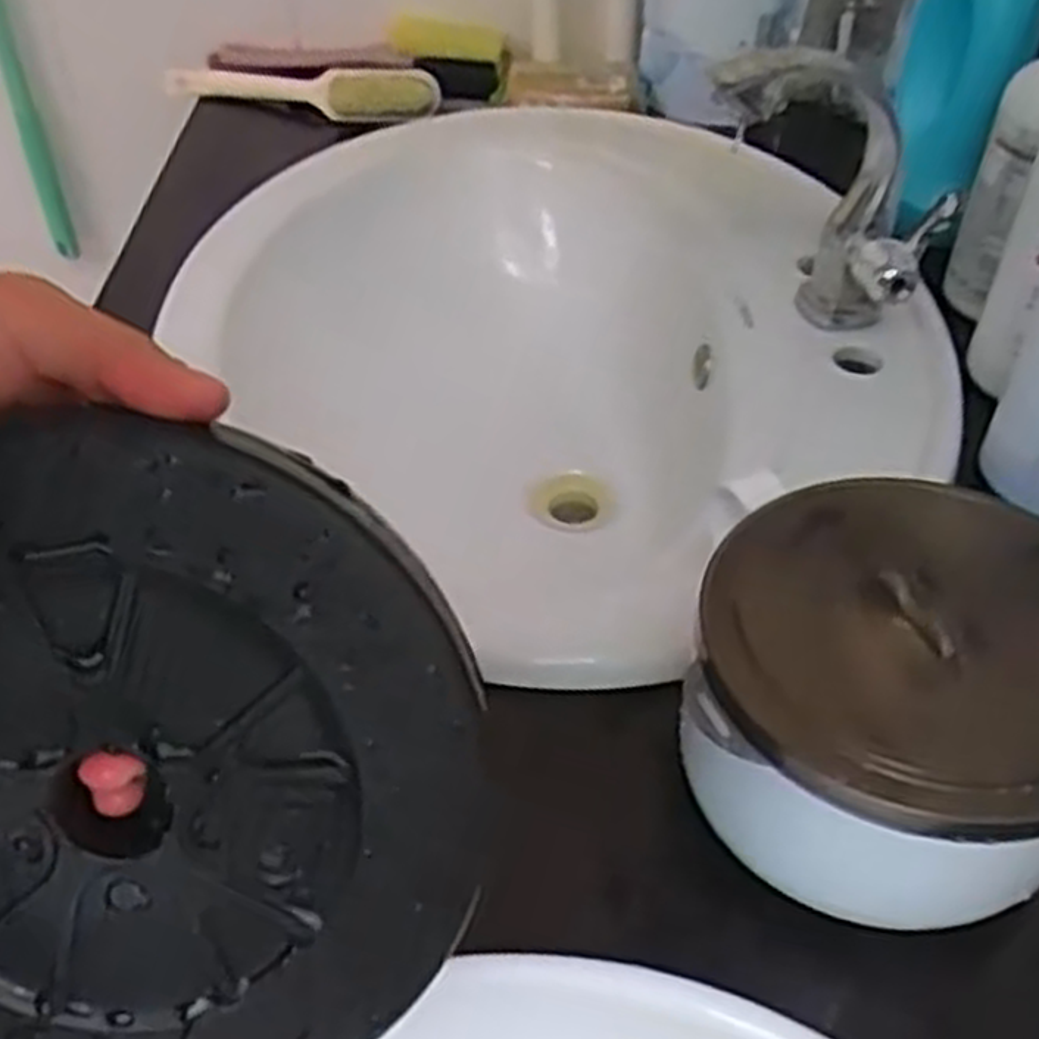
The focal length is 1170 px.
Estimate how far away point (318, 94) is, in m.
0.892
